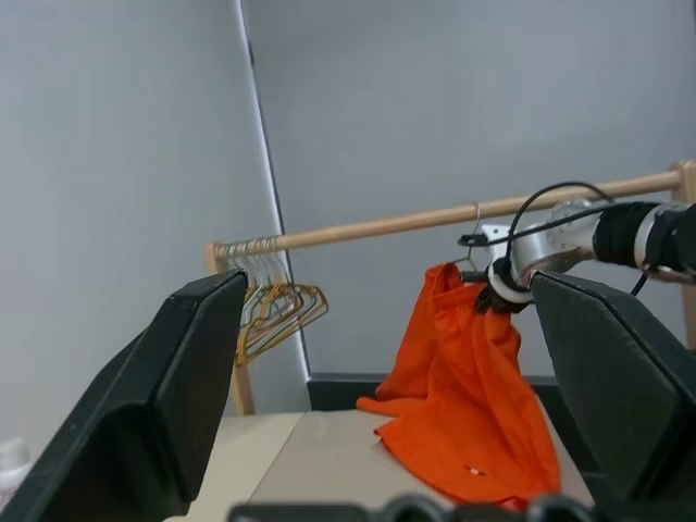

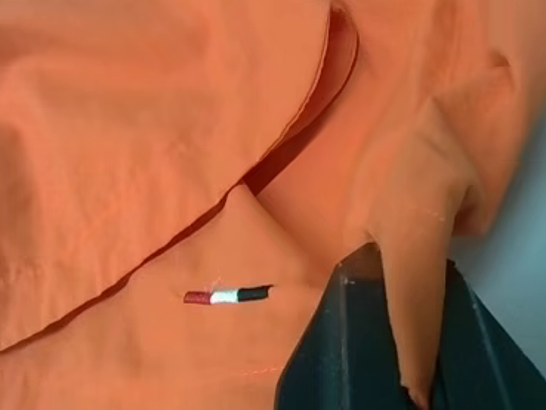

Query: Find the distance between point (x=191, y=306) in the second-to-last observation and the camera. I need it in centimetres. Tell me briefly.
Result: Somewhere near 7.7 cm.
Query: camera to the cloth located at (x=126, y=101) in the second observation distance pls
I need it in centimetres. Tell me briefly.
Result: 16.9 cm.
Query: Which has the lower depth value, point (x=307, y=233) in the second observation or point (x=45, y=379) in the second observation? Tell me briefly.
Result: Pretty sure it's point (x=307, y=233) in the second observation.
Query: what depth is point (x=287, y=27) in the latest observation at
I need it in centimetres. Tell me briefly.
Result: Depth: 14.4 cm.
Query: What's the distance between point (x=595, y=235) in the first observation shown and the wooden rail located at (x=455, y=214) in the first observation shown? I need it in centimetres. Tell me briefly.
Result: Roughly 21.3 cm.
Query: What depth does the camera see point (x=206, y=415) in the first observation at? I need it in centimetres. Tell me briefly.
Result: Close to 7.6 cm.
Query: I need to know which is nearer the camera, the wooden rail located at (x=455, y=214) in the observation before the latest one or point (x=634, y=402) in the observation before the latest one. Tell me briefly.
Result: Point (x=634, y=402) in the observation before the latest one is the nearer one.
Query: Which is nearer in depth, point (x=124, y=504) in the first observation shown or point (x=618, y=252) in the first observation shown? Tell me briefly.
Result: That would be point (x=124, y=504) in the first observation shown.
